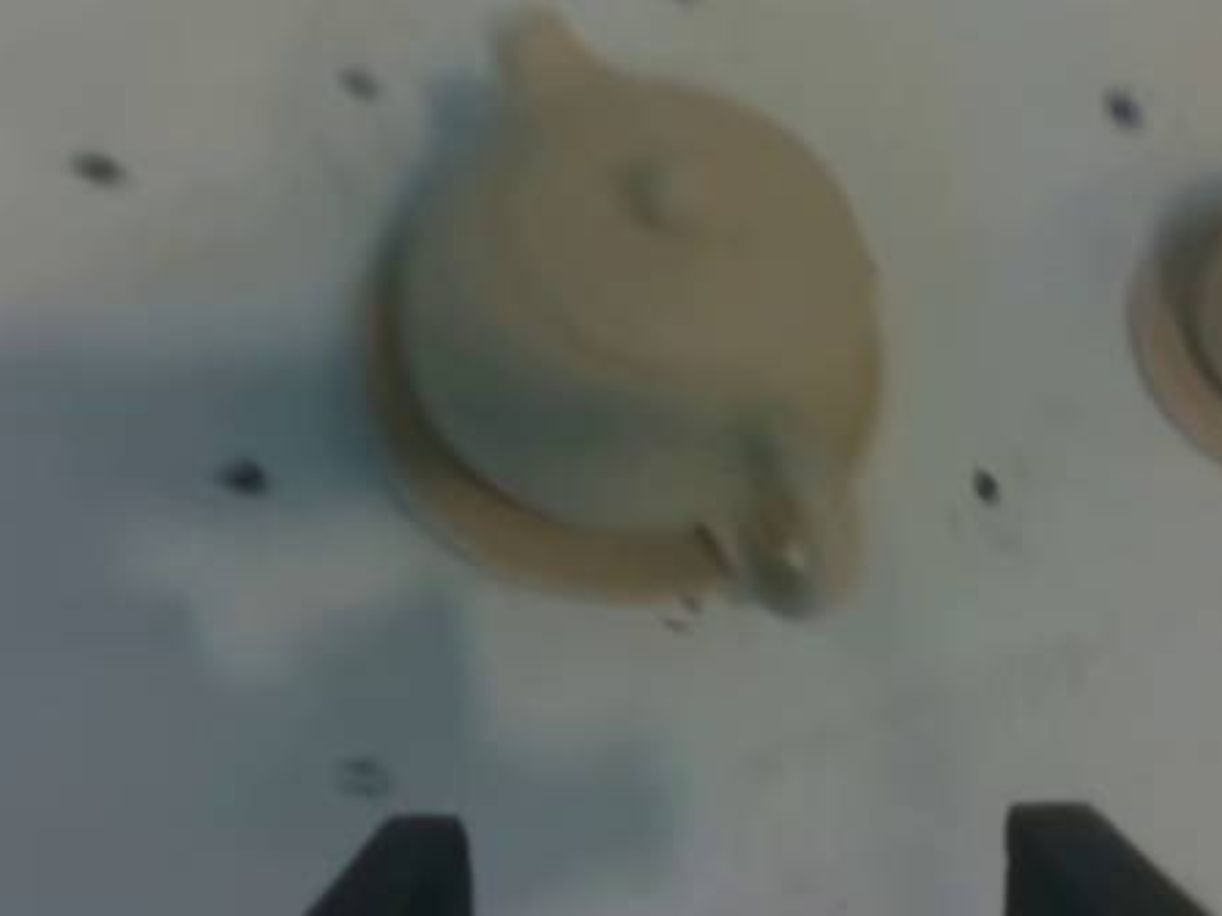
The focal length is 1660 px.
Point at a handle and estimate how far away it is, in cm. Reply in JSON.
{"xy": [785, 545], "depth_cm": 30.5}
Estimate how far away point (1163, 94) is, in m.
0.400
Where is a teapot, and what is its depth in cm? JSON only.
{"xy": [638, 313], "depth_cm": 27.7}
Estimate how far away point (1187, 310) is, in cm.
37.4
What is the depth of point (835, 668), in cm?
32.8
